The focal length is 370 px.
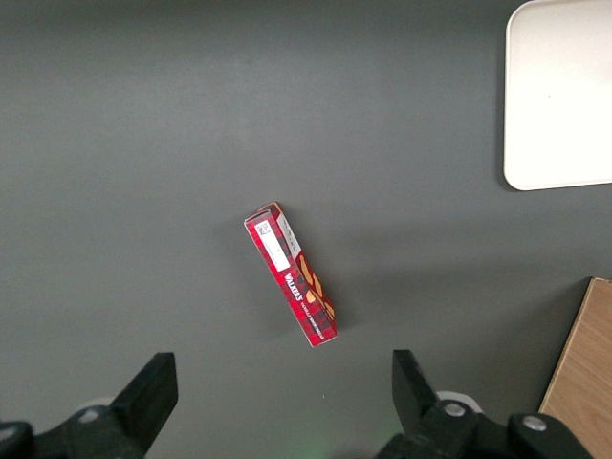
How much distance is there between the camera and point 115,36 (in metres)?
0.56

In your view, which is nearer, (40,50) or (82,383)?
(40,50)

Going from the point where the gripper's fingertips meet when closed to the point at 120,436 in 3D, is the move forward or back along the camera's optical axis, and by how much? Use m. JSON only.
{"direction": "back", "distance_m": 0.074}

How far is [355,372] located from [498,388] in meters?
0.26

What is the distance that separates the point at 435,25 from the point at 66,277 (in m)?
0.73

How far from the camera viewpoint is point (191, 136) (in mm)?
585

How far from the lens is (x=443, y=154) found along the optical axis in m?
0.57

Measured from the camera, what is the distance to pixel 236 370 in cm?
68.0

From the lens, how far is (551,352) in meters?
0.65

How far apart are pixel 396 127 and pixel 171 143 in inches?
13.94

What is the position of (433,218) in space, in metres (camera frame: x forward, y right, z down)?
(0.599, 0.202, -0.026)

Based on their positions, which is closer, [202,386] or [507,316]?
[507,316]

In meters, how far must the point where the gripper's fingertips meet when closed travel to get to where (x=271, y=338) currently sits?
0.52

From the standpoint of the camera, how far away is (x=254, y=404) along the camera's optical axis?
69.5 cm

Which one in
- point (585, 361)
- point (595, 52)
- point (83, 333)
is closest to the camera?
point (595, 52)

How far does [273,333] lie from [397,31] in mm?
524

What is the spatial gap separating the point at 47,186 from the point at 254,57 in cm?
40.5

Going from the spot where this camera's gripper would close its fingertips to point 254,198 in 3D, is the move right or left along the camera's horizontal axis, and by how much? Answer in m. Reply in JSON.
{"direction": "left", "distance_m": 0.075}

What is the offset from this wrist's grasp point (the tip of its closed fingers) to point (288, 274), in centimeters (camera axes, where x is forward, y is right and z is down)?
(36.3, -1.7, 0.5)

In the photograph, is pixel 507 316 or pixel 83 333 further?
pixel 83 333

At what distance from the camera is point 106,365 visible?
690 millimetres

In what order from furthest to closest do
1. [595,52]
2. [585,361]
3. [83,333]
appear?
[83,333]
[585,361]
[595,52]

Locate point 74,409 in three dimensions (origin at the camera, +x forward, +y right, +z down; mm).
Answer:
(716, -456, 340)

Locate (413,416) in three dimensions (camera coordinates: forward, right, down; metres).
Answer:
(0.117, 0.033, 0.058)

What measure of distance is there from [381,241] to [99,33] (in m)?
0.54

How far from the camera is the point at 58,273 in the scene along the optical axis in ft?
2.13

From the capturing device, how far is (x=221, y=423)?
709 mm
